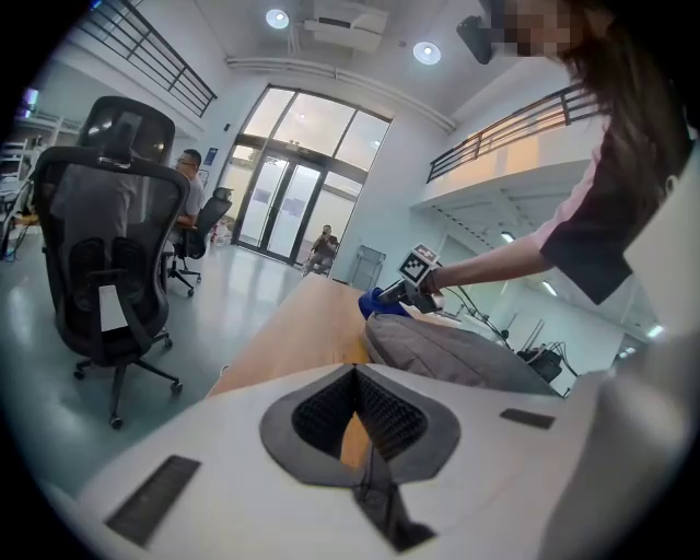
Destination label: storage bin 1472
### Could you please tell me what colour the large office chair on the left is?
Black

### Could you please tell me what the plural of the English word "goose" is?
The plural of "goose" is "geese".

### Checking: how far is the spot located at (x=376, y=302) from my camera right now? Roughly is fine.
0.5 m.

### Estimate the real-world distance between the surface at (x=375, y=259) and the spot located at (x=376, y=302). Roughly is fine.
3.3 m.

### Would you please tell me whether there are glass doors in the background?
Yes, there are glass doors at the far end of the room.

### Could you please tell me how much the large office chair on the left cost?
Sorry, the photo can't show its price.

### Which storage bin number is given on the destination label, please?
Storage bin 1472

